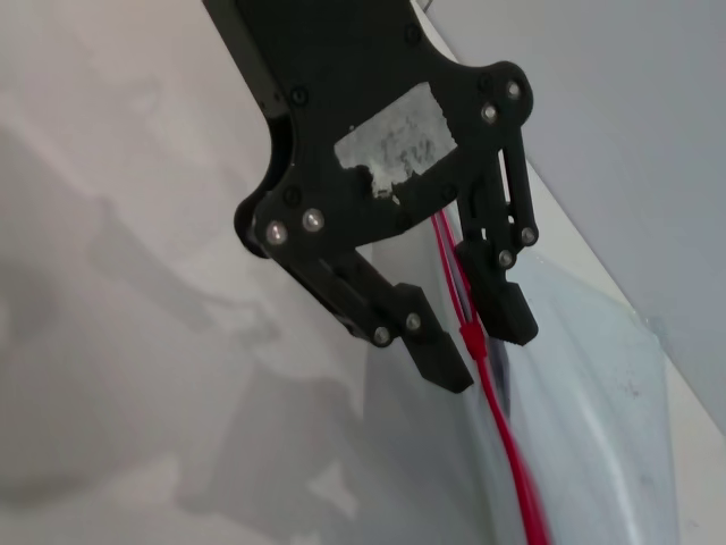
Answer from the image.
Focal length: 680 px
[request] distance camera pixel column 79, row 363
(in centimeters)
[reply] 26.0 cm.
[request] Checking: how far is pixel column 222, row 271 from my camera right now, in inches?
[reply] 12.3 in.
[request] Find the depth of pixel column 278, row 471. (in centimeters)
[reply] 27.6 cm.
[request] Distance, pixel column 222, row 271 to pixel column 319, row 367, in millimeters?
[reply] 62 mm.
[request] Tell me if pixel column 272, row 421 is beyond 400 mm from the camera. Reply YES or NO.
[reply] NO.
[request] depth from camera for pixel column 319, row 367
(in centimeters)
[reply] 31.0 cm.
